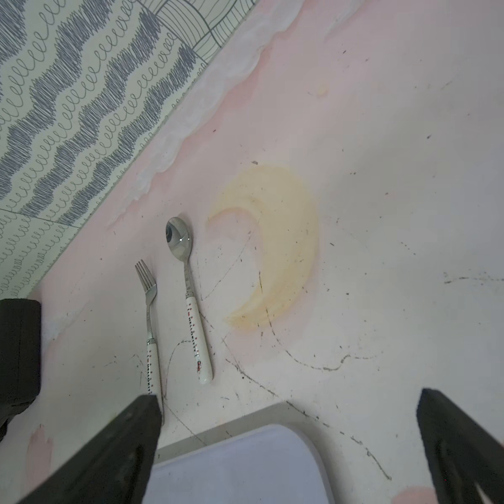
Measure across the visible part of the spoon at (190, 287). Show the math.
True span ~ 17.3 cm
Edge pixels: (174, 217), (211, 379)
Span in pixels = sqrt((211 - 174)**2 + (379 - 217)**2) = 166 px
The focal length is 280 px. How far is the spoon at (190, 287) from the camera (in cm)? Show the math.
Distance = focal length * true span / span in pixels = 280 * 17.3 / 166 = 29.2 cm
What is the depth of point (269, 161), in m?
0.283
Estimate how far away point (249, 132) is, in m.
0.311
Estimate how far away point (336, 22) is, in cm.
27.0
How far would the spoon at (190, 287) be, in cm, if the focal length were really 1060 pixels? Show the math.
Distance = focal length * true span / span in pixels = 1060 * 17.3 / 166 = 110.5 cm
